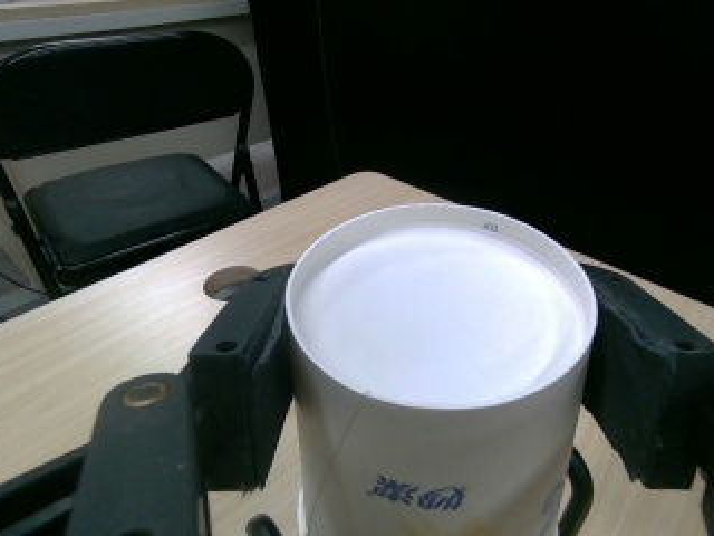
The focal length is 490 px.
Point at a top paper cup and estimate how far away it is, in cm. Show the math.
Position in the image: (438, 369)
Endpoints: (293, 369), (585, 369)
Apparent size = 585 - 293 = 292 px
True size ≈ 4.8 cm
Depth = focal length * true size / apparent size = 490 * 4.8 / 292 = 8.1 cm
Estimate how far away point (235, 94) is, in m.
0.910
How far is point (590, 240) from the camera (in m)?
1.049
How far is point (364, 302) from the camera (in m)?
0.088
